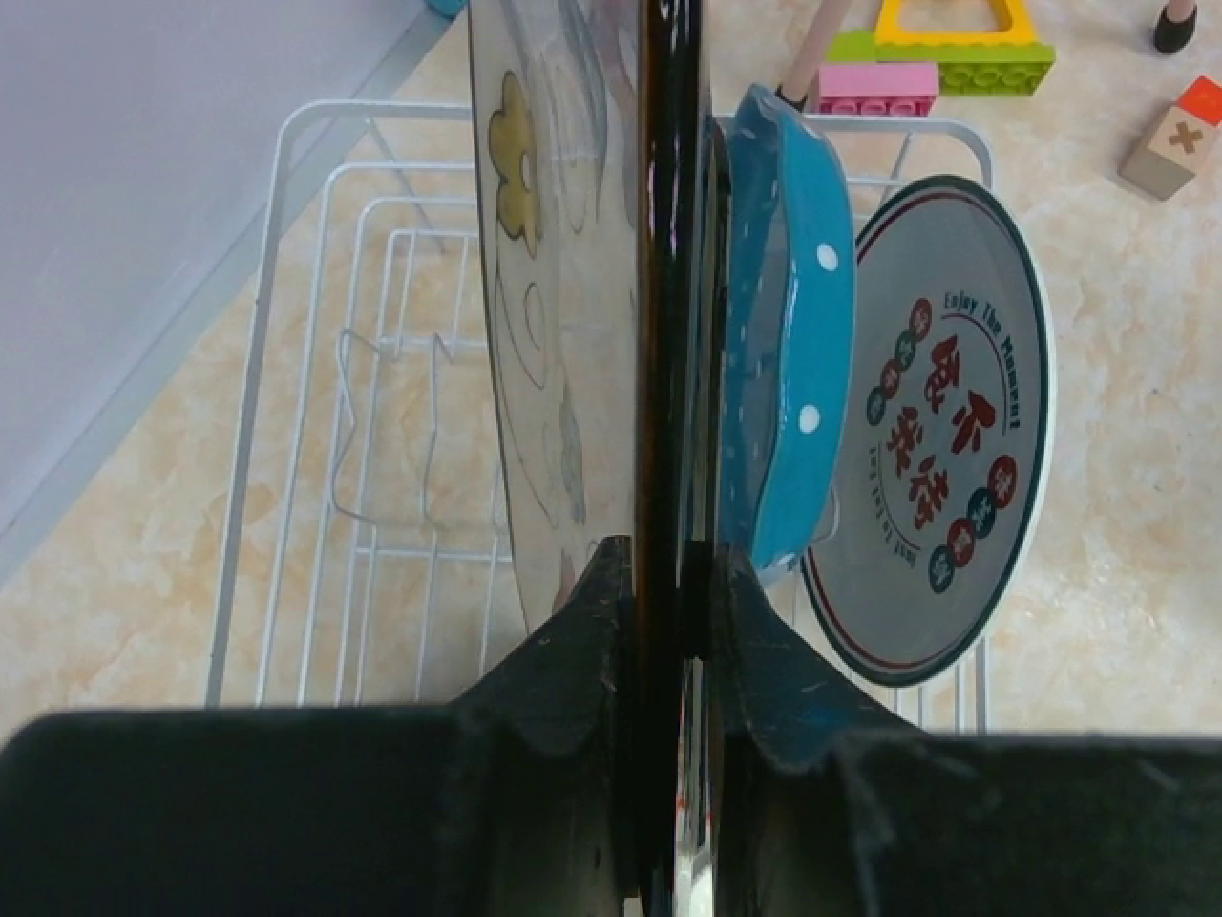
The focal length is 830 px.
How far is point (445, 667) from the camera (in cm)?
42.6
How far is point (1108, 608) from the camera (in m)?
0.42
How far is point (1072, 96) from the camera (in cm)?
47.2
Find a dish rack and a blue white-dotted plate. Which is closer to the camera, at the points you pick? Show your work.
Dish rack: pixel (365, 587), depth ≈ 43.6 cm
Blue white-dotted plate: pixel (793, 262), depth ≈ 23.8 cm
Compare the depths: 23.8 < 43.6
Closer to the camera: blue white-dotted plate
